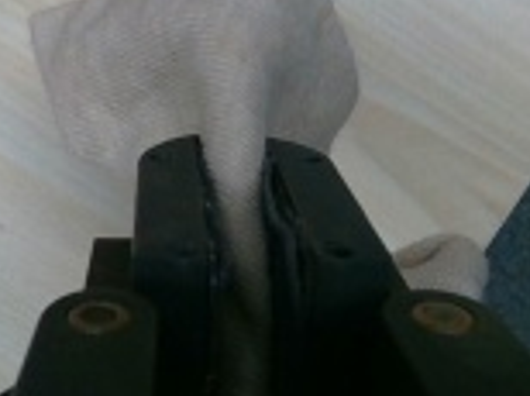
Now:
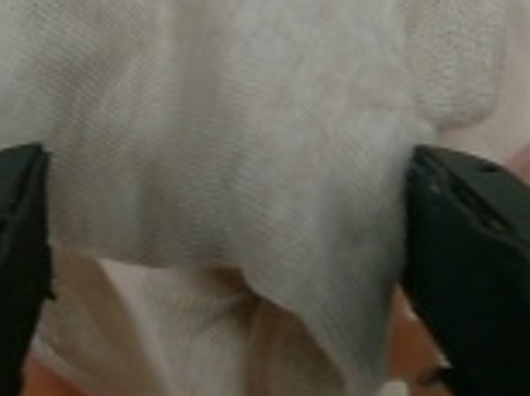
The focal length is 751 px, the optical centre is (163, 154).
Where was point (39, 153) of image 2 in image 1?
on the gripper
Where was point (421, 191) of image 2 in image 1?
on the gripper
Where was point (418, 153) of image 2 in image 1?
on the gripper
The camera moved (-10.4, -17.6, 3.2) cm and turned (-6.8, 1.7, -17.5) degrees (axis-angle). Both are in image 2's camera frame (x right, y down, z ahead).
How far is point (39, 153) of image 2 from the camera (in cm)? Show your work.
In image 1: it moves with the camera, so can't triangulate
Depth ~ 9.2 cm
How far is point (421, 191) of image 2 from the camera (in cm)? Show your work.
In image 1: it moves with the camera, so can't triangulate
Depth ~ 8.8 cm
